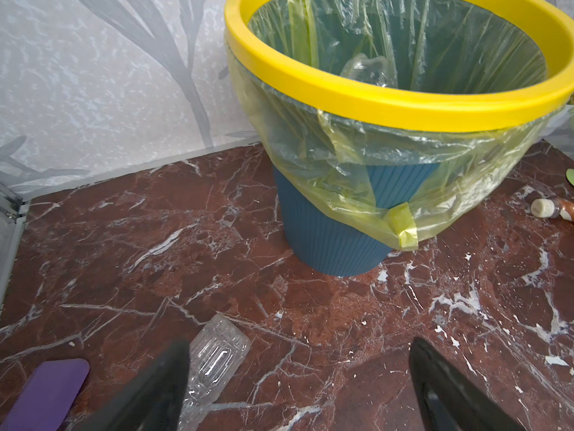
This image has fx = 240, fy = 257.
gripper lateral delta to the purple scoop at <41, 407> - 29.1 cm to the left
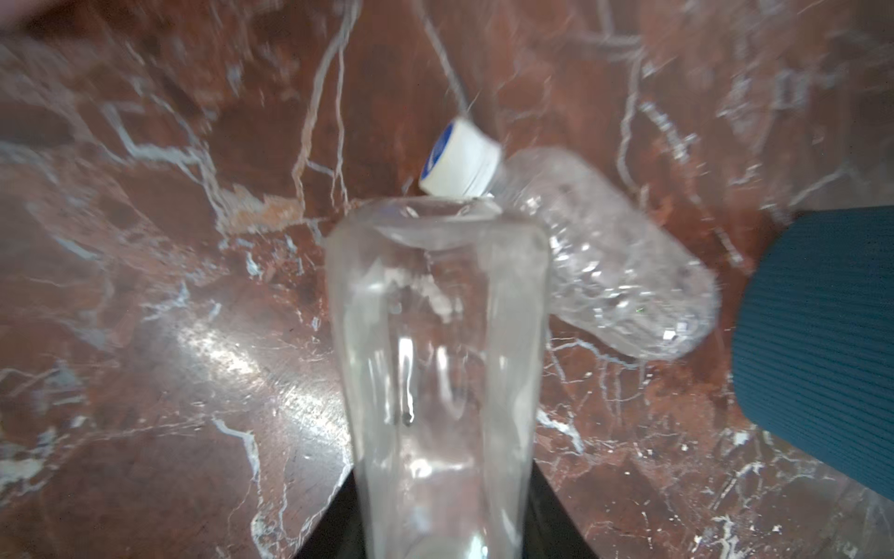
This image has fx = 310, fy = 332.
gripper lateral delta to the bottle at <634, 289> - 8.5 cm to the right
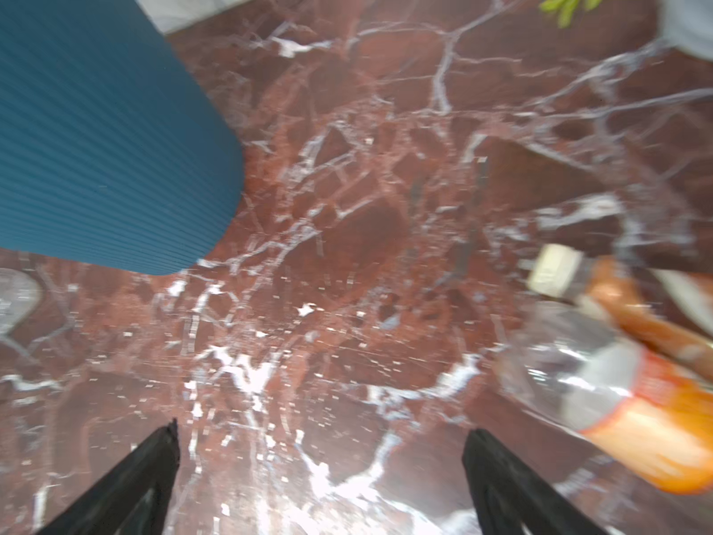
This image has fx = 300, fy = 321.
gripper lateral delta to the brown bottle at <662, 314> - 18.6 cm to the right
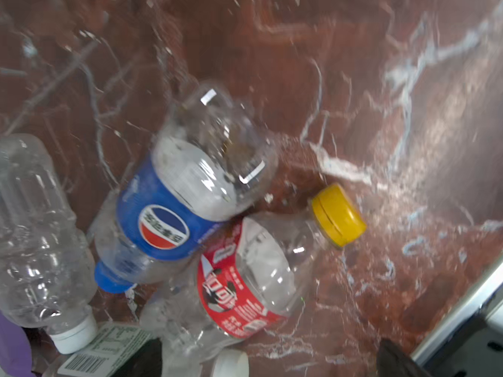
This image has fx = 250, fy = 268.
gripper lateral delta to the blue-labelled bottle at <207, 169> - 2.9 cm to the left
